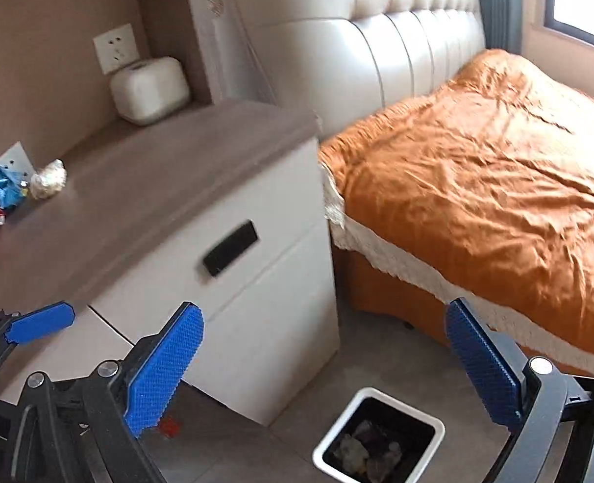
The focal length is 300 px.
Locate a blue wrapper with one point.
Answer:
[6,187]

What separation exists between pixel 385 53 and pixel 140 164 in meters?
0.708

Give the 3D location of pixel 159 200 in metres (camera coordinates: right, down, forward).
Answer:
(-0.134, -0.038, 0.269)

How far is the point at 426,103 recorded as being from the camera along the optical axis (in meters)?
0.859

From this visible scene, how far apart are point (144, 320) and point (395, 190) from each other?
54.6 cm

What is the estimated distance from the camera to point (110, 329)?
0.834 feet

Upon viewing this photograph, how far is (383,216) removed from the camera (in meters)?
0.620

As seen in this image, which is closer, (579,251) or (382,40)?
(579,251)

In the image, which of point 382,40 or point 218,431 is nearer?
point 382,40

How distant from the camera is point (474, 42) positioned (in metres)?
1.146

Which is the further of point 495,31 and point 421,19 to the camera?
point 495,31

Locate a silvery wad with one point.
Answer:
(47, 179)

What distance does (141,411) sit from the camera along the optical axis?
68 millimetres

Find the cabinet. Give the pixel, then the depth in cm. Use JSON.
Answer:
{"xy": [246, 292], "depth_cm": 40.2}

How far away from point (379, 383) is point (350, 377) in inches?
3.54

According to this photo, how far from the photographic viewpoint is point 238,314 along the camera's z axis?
410 millimetres

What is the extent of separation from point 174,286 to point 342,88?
0.580m

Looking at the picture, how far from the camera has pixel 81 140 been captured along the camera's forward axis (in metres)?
0.472

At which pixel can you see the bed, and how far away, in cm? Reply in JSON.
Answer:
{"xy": [545, 193], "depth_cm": 54.5}

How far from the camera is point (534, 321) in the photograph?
44.5 centimetres

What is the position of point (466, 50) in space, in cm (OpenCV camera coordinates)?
(81.8, -93.5, 108.9)
